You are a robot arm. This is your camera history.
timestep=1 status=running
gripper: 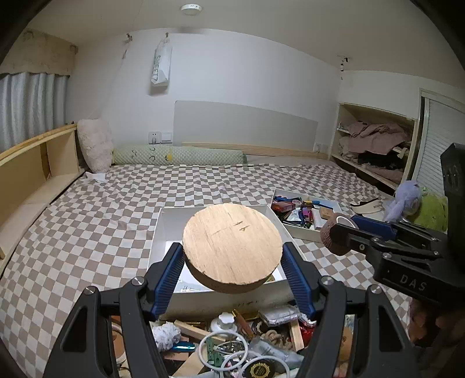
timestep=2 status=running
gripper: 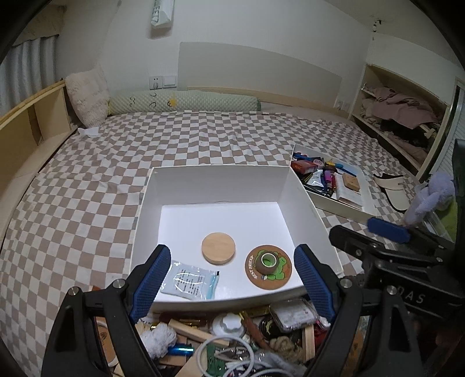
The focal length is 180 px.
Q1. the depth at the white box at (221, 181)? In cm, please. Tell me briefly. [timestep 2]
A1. It's roughly 39.2 cm from the lens.

